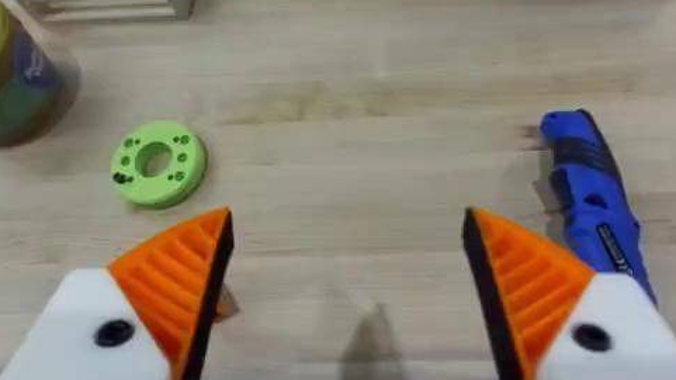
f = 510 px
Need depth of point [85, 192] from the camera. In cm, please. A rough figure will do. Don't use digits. fifty-one centimetres
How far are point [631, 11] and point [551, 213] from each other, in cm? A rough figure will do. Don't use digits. twenty-three centimetres
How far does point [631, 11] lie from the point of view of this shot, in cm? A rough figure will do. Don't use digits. fifty-one centimetres
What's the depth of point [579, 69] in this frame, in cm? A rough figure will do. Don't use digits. forty-nine centimetres
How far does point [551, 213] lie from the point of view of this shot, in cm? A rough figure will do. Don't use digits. forty-four centimetres
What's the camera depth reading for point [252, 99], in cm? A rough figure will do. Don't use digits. fifty-three centimetres
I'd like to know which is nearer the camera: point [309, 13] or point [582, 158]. point [582, 158]
